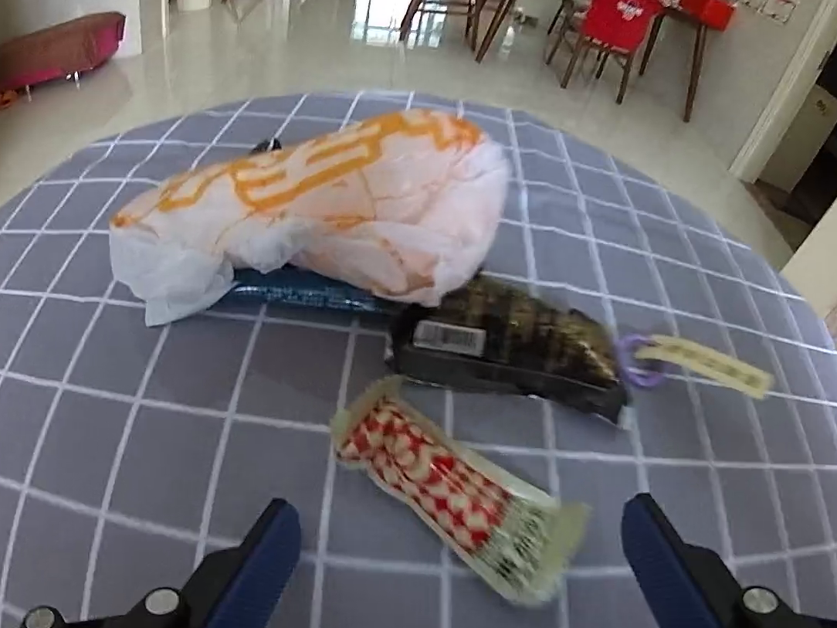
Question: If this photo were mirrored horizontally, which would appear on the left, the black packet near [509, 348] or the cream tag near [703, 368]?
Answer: The cream tag.

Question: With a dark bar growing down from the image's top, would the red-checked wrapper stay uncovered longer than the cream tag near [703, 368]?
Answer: Yes.

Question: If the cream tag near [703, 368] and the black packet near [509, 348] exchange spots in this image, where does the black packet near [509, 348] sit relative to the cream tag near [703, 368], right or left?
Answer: Right.

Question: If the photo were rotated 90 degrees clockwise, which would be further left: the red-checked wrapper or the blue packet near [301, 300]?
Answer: The red-checked wrapper.

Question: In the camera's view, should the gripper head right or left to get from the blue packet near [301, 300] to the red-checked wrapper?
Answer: Right.

